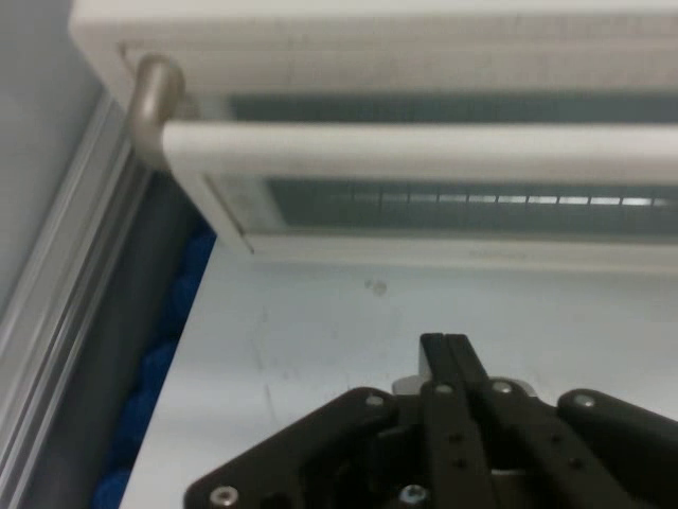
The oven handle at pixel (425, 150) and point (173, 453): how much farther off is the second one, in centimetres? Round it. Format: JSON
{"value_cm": 28}
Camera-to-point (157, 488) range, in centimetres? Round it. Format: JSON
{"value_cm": 54}
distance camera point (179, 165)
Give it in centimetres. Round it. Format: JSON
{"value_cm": 28}
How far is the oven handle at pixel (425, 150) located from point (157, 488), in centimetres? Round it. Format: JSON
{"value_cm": 41}
